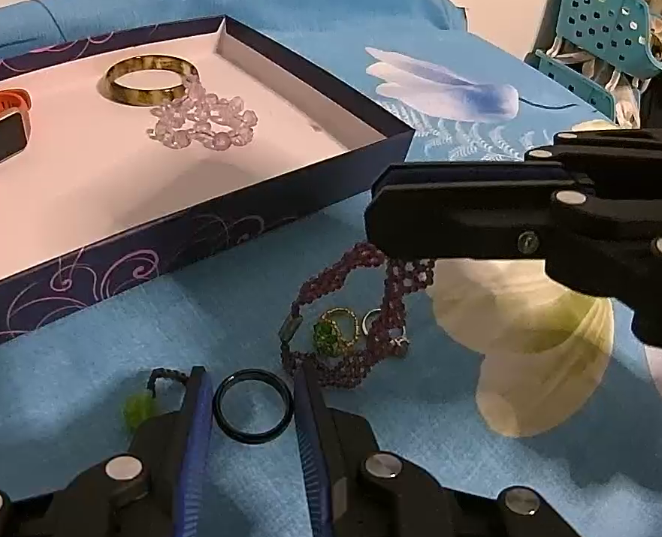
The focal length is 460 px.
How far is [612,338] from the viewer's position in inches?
8.06

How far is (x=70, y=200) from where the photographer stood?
0.183m

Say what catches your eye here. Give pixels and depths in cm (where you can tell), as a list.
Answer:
- black ring (252, 439)
- silver ring (370, 319)
- teal chair (600, 26): 74.1 cm
- dark blue tray (96, 259): 13.7 cm
- green ring (333, 330)
- green bead charm (137, 413)

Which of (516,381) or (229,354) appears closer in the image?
(229,354)

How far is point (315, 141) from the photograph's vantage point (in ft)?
0.843

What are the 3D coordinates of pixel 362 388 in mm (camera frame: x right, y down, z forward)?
(12, 42, 159)

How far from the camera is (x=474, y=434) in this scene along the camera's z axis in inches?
6.15

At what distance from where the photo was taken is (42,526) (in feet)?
0.192

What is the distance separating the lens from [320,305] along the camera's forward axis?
17.9 cm

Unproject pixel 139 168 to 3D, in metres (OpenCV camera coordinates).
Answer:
(-0.092, -0.049, 0.207)

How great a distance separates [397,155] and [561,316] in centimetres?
11.5

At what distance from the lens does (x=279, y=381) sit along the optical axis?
0.492 feet

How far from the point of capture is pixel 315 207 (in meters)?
0.211

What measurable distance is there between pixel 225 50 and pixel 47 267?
25.0cm

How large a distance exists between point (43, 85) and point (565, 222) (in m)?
0.288

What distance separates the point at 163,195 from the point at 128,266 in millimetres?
59

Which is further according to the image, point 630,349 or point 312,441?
point 630,349

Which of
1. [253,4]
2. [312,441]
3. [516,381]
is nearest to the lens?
[312,441]
